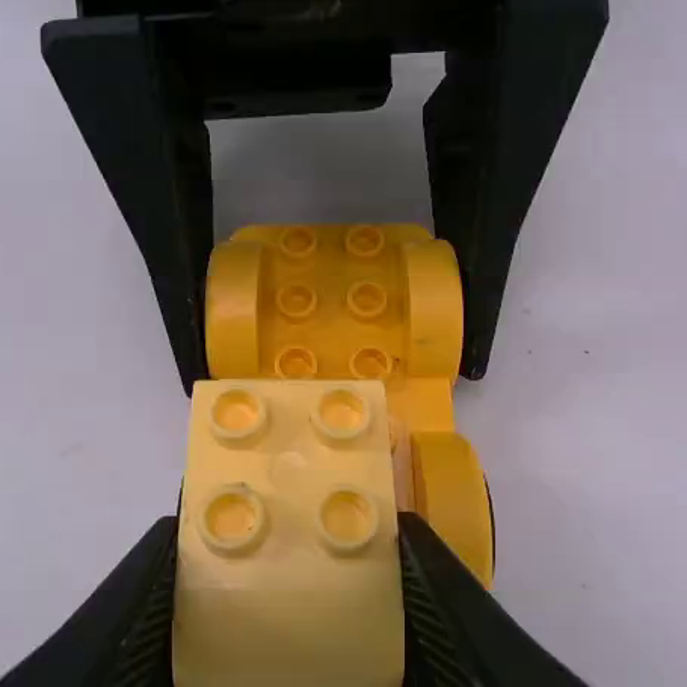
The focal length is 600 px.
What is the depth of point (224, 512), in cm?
8.5
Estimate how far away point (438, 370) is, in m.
0.127
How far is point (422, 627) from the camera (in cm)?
7.5
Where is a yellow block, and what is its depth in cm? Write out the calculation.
Pixel: (287, 573)
Edge pixels: (180, 533), (396, 533)
Size in pixels = 396 − 180 = 216 px
Real size ≈ 3.1 cm
Distance from the camera = focal length × real size / size in pixels = 600 × 3.1 / 216 = 8.6 cm
